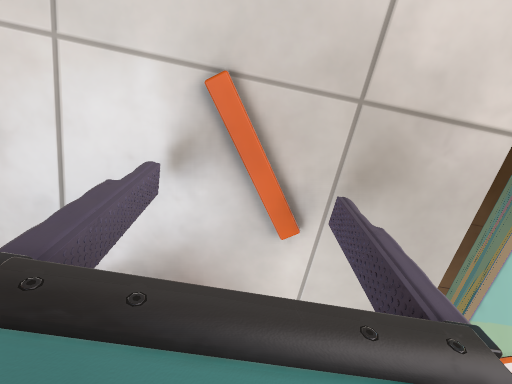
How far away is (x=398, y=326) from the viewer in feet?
0.251

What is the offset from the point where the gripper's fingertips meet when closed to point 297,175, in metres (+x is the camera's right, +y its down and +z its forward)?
(0.040, -0.016, 0.022)

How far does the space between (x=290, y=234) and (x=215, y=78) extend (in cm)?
13.5

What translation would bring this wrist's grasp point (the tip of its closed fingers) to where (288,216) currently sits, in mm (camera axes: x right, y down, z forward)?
(33, 18, 24)

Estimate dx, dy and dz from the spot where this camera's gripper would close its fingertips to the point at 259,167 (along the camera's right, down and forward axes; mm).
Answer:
(8, -21, 9)

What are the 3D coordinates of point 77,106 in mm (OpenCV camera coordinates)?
(-132, -63, 209)

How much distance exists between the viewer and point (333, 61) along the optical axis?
0.201 meters

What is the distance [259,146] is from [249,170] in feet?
0.066

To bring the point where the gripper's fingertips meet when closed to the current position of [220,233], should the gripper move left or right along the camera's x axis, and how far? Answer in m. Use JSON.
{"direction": "left", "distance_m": 0.025}

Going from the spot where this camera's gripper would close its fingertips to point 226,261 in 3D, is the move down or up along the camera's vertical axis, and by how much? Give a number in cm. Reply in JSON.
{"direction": "down", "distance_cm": 6.2}

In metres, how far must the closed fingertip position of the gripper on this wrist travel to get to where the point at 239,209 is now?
0.036

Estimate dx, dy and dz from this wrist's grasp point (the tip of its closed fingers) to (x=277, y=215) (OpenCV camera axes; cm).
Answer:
(2.3, 1.7, 2.4)

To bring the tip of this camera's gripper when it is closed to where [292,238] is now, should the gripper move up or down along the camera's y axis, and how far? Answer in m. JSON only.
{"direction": "down", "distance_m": 0.039}

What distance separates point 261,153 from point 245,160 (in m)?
0.013

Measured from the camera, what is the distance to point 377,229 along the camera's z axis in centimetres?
16.4

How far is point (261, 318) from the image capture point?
0.229ft

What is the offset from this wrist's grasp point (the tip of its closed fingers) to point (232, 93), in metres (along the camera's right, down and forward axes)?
(-0.011, -0.071, -0.010)

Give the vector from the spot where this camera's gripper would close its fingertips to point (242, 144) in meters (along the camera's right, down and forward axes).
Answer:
(-0.004, -0.038, 0.003)

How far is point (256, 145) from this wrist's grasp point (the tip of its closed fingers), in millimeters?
38

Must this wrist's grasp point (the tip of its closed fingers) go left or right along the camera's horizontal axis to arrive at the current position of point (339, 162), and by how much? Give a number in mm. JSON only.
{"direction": "right", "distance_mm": 73}
